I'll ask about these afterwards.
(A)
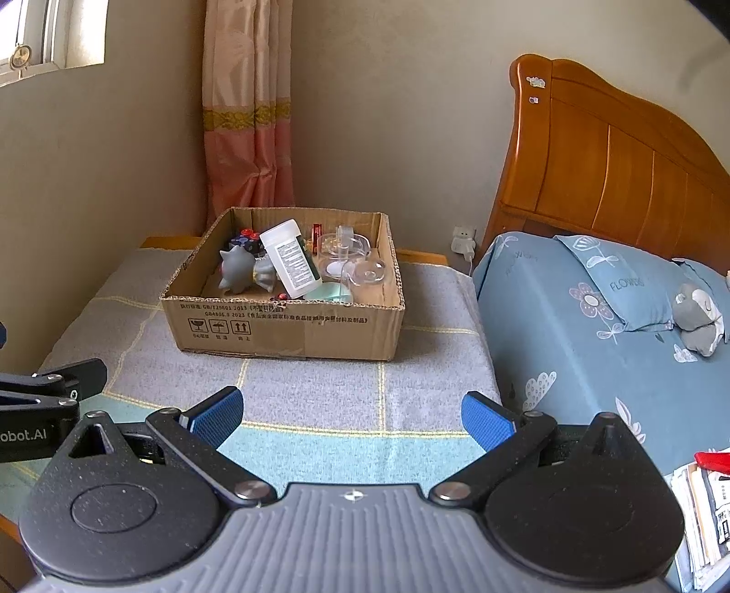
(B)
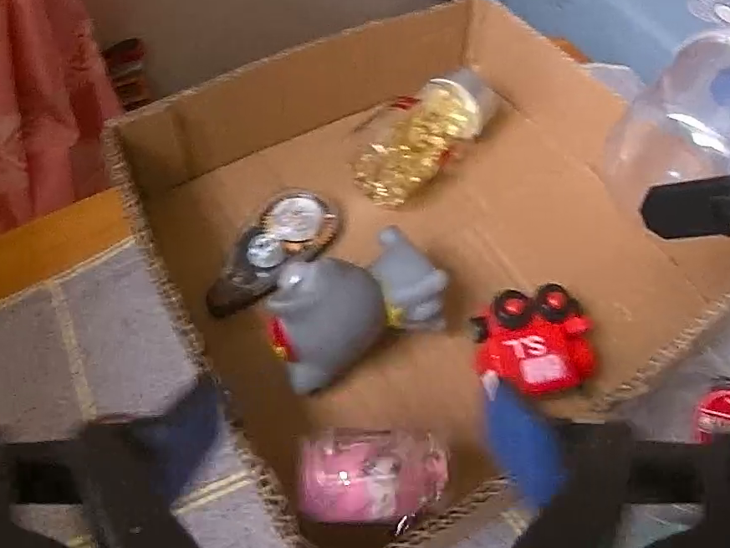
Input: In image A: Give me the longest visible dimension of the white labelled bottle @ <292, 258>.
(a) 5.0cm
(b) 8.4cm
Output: (b) 8.4cm
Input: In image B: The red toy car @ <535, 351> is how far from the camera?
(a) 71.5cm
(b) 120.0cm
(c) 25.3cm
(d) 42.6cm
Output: (c) 25.3cm
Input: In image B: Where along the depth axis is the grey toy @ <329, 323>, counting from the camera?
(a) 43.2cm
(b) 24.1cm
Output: (b) 24.1cm
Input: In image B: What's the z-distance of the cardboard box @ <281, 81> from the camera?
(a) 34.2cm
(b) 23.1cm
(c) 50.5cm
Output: (a) 34.2cm
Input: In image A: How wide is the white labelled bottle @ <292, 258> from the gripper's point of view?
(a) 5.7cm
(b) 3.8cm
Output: (b) 3.8cm
